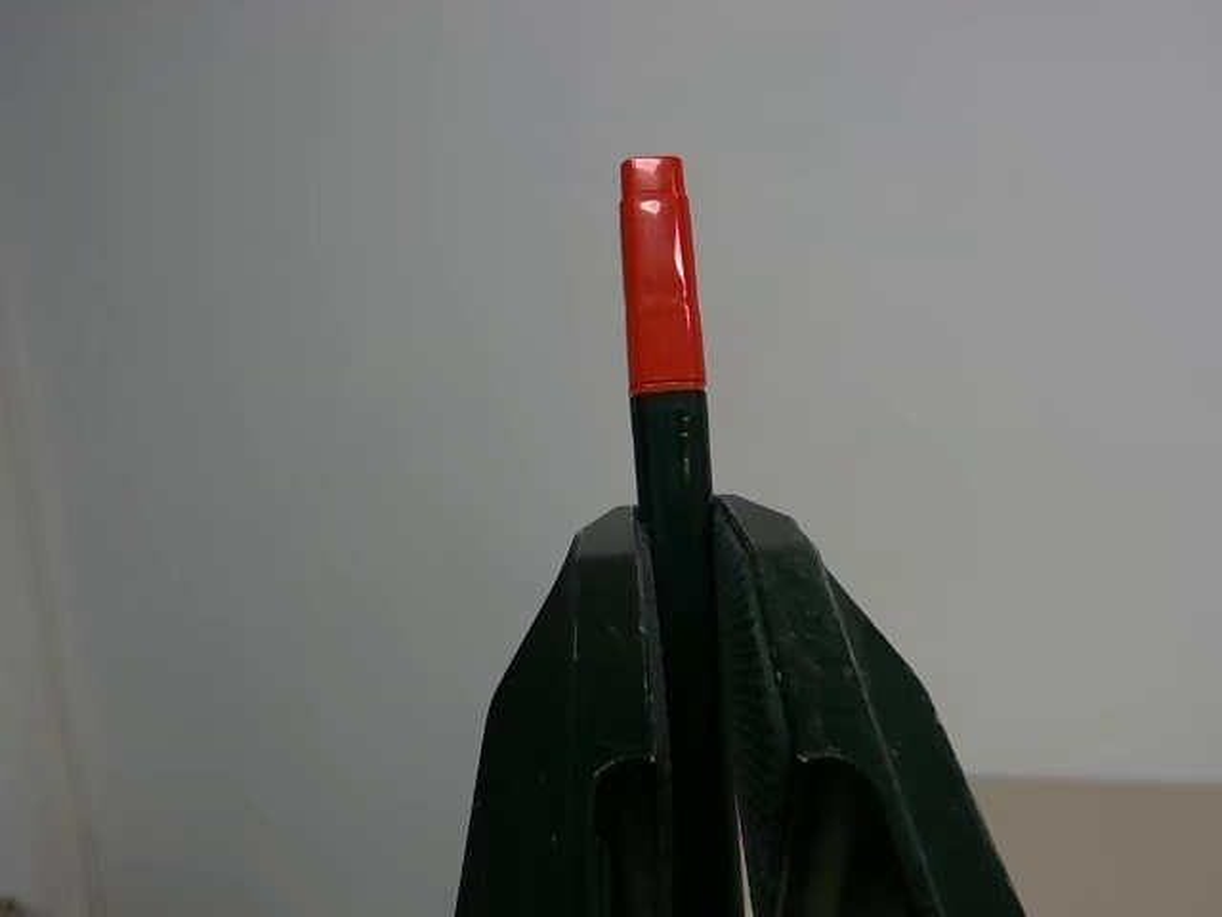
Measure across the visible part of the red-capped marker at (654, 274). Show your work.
True span ≈ 1.0 cm
Edges: (624, 276), (696, 272)
Span in pixels = √((696 - 624)² + (276 - 272)²) = 72 px
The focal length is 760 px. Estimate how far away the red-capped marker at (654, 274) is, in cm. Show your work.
Depth = focal length · true span / span in pixels = 760 · 1.0 / 72 = 10.6 cm
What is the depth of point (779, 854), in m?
0.06
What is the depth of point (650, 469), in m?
0.10
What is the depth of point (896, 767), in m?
0.06
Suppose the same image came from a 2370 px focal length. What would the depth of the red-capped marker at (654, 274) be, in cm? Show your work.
Depth = focal length · true span / span in pixels = 2370 · 1.0 / 72 = 32.9 cm
